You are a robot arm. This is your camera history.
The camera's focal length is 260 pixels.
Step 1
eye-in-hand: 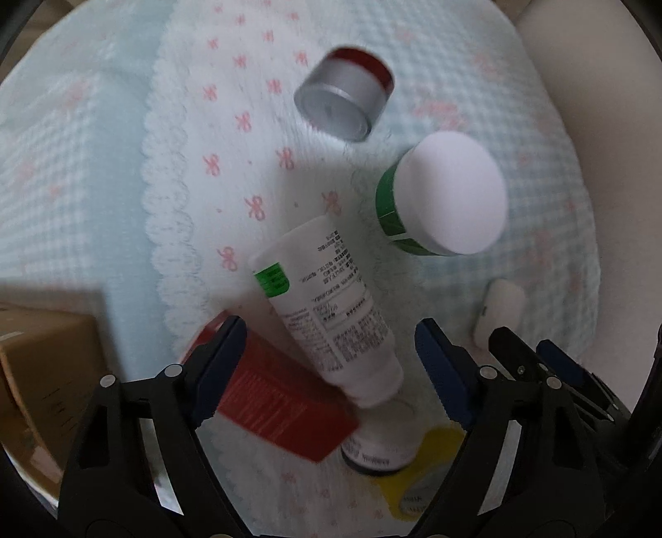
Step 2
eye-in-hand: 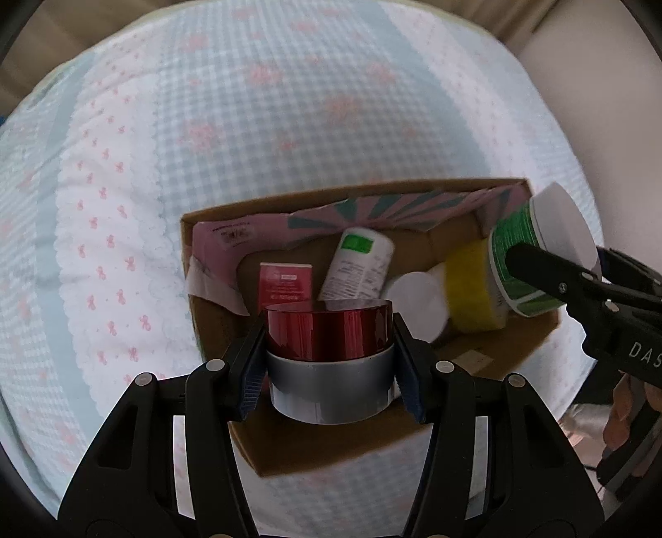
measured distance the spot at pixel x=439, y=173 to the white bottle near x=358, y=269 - 7 inches
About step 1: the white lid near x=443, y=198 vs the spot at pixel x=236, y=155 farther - the spot at pixel x=236, y=155
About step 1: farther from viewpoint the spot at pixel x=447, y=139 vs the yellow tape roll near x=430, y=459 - the yellow tape roll near x=430, y=459
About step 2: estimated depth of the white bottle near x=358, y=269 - 8 inches
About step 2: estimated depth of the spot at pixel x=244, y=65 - 10 inches
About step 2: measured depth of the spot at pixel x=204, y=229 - 5 inches
